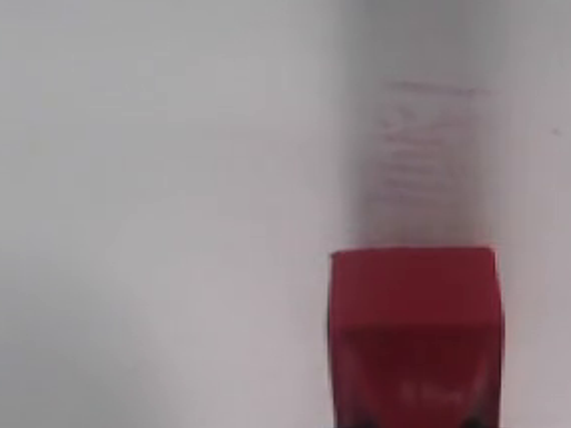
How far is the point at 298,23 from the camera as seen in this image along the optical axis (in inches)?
5.32

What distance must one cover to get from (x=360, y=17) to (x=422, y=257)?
34mm

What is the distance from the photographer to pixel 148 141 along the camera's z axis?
14.4 cm

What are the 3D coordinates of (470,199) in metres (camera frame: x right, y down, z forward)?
(0.027, -0.002, 0.140)

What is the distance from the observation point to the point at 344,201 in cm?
14.3

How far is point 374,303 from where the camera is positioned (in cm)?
11.6

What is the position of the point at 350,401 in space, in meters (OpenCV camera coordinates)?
(0.007, 0.022, 0.112)

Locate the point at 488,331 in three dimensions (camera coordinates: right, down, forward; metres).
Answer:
(0.023, 0.014, 0.111)

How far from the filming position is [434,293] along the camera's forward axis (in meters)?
0.118

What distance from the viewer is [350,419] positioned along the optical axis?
0.114 metres

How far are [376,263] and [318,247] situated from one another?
0.070 ft

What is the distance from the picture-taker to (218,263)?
0.150 m

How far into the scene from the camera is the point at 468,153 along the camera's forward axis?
0.138m

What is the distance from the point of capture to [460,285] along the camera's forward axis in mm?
119

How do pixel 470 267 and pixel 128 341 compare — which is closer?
pixel 470 267

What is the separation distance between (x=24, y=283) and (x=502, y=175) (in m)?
0.074

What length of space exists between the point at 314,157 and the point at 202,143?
0.053ft

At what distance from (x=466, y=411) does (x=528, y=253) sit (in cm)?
3.9

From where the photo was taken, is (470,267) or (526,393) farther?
(526,393)

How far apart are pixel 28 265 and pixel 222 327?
0.030m

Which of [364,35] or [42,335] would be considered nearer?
[364,35]
